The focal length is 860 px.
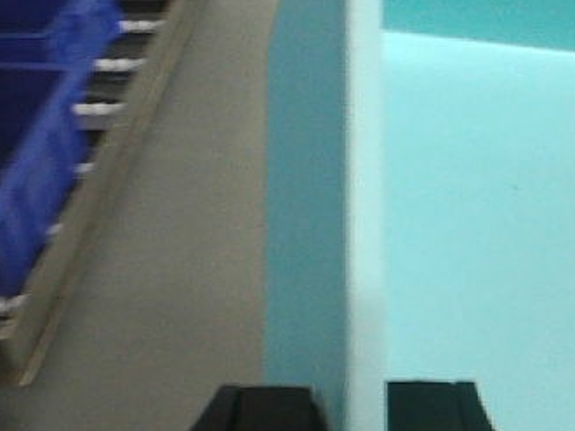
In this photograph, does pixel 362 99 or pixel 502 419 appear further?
pixel 502 419

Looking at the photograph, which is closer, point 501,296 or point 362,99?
point 362,99

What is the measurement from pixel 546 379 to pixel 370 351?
10.5 cm

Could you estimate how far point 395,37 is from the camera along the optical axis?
0.893 feet

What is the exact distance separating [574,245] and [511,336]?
0.034 metres

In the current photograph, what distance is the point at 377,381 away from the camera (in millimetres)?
96

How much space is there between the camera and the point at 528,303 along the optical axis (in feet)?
0.658

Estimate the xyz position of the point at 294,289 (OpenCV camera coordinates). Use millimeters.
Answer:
(1, 13, 151)

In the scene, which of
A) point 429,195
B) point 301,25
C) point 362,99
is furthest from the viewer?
point 429,195

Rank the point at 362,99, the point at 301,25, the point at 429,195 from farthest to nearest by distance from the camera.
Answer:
the point at 429,195, the point at 301,25, the point at 362,99

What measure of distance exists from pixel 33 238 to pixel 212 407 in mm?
1116

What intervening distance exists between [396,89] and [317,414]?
0.565 ft

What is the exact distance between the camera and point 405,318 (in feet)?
0.682

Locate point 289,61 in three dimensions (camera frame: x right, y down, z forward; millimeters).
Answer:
(0, -37, 203)

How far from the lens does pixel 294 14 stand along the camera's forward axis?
0.211m

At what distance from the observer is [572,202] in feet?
0.726

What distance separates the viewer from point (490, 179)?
0.758 ft

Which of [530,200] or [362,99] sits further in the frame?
[530,200]

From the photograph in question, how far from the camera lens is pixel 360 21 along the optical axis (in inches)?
4.12

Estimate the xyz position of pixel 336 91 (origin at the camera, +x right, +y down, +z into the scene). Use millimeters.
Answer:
(6, -15, 103)

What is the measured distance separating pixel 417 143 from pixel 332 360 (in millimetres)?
155

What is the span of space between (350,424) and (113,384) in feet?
3.561

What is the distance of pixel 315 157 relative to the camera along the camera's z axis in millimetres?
123
